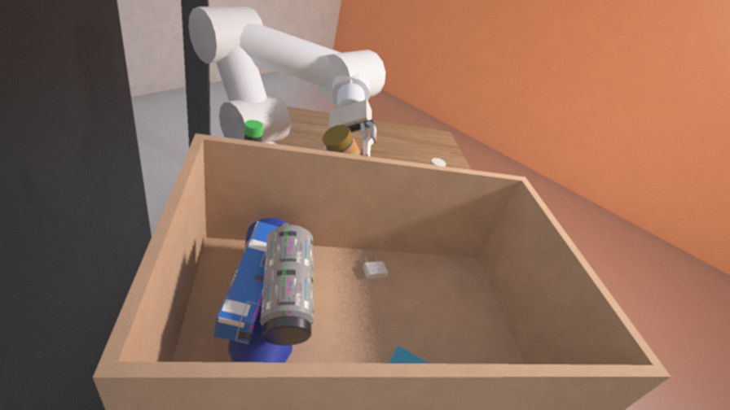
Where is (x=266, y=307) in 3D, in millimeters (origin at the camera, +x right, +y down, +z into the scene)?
(-121, 126, 486)

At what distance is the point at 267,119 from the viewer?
871 mm

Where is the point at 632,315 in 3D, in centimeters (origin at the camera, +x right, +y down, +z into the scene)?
(148.3, 61.2, 218.8)

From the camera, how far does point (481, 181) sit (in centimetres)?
74.3

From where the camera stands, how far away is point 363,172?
2.290 feet

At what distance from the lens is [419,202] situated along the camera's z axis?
0.757 m

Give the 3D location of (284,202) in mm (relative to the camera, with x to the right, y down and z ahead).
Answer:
(-146, -4, 720)

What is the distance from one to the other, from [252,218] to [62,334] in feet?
1.987

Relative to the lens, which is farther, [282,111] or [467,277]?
[282,111]

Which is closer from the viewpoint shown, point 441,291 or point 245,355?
point 245,355

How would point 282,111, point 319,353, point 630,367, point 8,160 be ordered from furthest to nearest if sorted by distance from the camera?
point 282,111 > point 8,160 > point 319,353 > point 630,367

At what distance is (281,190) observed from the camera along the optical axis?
0.702 m

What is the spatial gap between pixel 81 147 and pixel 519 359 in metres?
1.046

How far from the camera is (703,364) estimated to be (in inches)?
79.45

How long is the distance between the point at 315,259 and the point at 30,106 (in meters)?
0.591

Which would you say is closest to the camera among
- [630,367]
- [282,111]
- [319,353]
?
[630,367]

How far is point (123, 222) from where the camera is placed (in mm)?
1235

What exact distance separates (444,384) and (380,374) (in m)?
0.073

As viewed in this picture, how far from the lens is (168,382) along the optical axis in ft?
1.122

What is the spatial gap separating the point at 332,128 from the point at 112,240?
85.4 centimetres

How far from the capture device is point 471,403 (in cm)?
44.5

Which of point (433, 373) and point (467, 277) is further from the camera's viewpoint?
point (467, 277)

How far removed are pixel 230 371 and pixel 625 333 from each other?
0.483 metres
